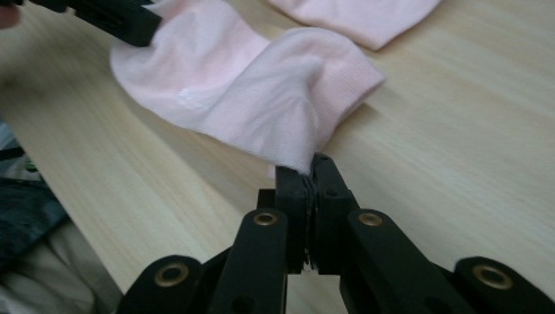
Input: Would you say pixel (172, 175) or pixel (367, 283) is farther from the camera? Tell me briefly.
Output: I think pixel (172, 175).
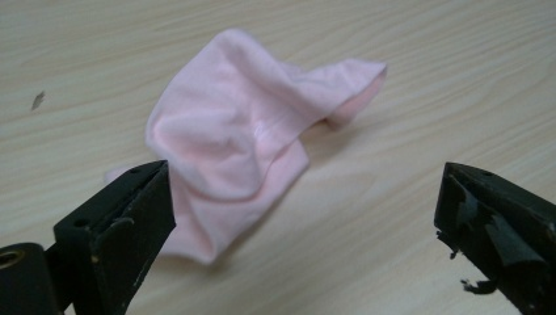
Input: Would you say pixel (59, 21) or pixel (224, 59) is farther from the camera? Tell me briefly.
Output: I think pixel (59, 21).
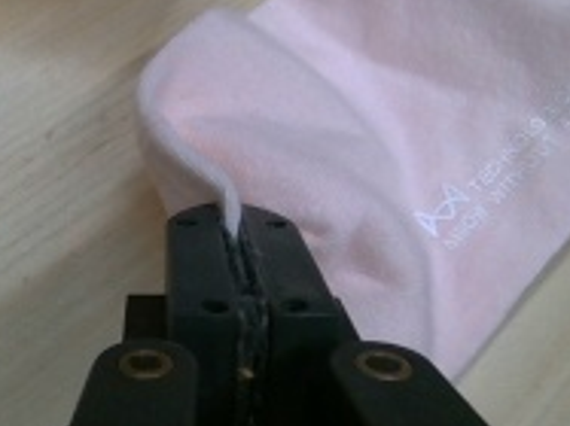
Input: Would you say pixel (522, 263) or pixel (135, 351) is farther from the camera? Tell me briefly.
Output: I think pixel (522, 263).
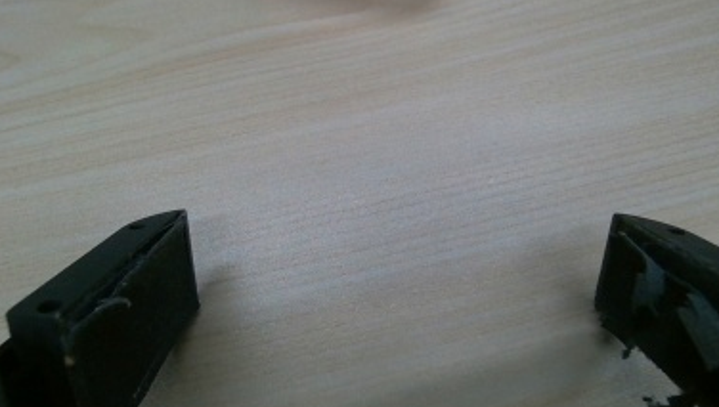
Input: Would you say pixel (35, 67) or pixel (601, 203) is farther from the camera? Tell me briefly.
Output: I think pixel (35, 67).
